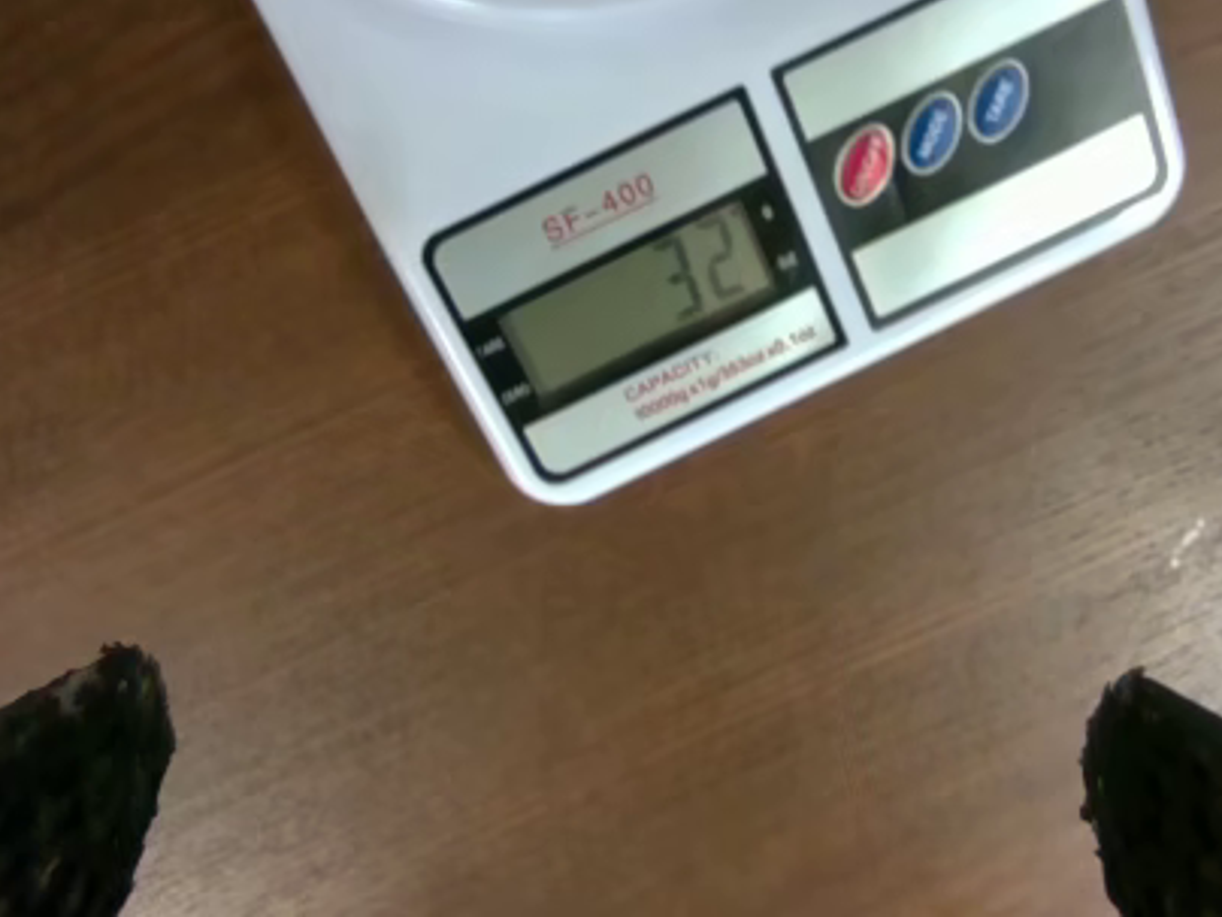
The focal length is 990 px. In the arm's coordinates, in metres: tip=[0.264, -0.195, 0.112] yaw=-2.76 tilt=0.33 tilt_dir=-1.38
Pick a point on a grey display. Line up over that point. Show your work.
Grey display: at (676, 282)
Spot straight below the gripper: (606, 476)
Error right in the image: about 0.012 m
Error up in the image: about 0.039 m
Image right, in the arm's axes = (cos(yaw), sin(yaw)) = (cos(-2.76), sin(-2.76)) = (-0.928, -0.372)
Image up, in the arm's axes = (-sin(yaw), cos(yaw)) = (0.372, -0.928)
Move = error right * image right + error up * image up = 0.012 * (-0.928, -0.372) + 0.039 * (0.372, -0.928) = (0.003, -0.041) m
Goal = tip + move = (0.264, -0.195) + (0.003, -0.041) = (0.267, -0.236) m
Length of the move = sqrt(0.003^2 + (-0.041)^2) = 0.041 m
Already lined up (within 0.02 m)? 0.041 >= 0.02, so no
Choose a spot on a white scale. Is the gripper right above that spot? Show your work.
White scale: at (742, 95)
Spot straight below the gripper: (606, 476)
Error right in the image: about 0.024 m
Error up in the image: about 0.074 m
Image right, in the arm's axes = (cos(yaw), sin(yaw)) = (cos(-2.76), sin(-2.76)) = (-0.928, -0.372)
Image up, in the arm's axes = (-sin(yaw), cos(yaw)) = (0.372, -0.928)
Move = error right * image right + error up * image up = 0.024 * (-0.928, -0.372) + 0.074 * (0.372, -0.928) = (0.005, -0.078) m
Goal = tip + move = (0.264, -0.195) + (0.005, -0.078) = (0.269, -0.273) m
Length of the move = sqrt(0.005^2 + (-0.078)^2) = 0.078 m
Lined up (within 0.02 m)? 0.078 >= 0.02, so no
